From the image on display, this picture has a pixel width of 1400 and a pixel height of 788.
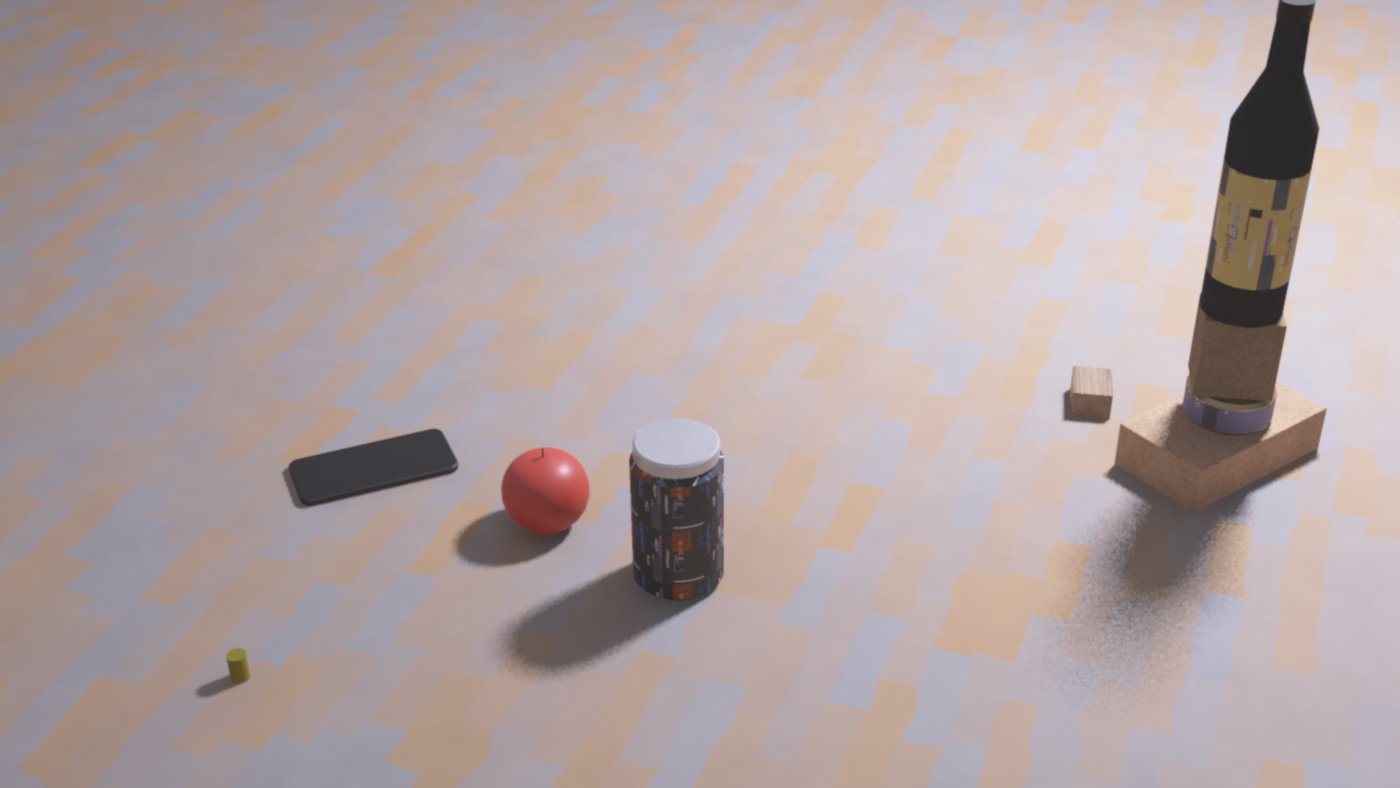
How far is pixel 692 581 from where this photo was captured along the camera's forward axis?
1.54 m

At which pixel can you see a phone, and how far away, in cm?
(372, 467), 172.1 cm

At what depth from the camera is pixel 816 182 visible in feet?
7.42

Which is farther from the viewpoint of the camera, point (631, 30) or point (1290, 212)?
point (631, 30)

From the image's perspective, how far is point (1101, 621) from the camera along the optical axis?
1532 mm

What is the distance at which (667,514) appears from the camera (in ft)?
4.93

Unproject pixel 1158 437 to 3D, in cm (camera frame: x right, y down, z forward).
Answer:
(43.8, 4.2, 168.3)

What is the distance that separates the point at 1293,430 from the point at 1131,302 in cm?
33.5

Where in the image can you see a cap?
(238,665)

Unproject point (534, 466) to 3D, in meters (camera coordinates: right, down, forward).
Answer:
(-0.151, 0.066, 1.606)

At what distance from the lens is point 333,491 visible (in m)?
1.69

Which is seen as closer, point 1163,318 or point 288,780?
point 288,780

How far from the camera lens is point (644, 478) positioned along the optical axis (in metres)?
1.50

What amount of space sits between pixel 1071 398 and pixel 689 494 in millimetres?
508

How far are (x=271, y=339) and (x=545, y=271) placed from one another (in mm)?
328

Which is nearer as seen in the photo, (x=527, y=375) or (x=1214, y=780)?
(x=1214, y=780)

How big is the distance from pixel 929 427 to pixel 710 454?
1.216ft

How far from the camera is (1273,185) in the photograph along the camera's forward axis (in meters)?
1.54

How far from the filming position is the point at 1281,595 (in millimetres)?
1559
